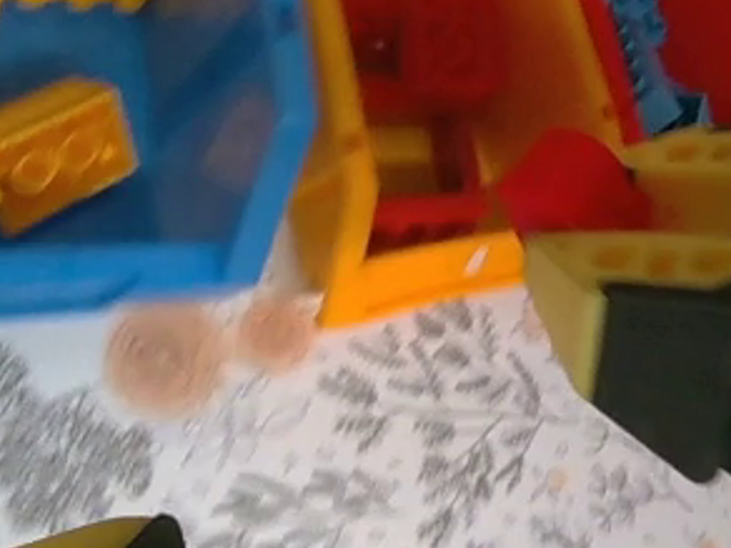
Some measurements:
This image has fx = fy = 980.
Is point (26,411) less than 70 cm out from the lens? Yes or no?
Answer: yes
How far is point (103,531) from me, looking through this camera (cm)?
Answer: 9.1 cm
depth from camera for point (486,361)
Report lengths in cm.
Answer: 41.5 cm
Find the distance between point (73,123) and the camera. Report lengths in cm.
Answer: 32.5 cm
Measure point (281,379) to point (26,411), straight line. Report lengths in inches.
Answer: 3.5 in
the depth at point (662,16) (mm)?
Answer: 481 mm
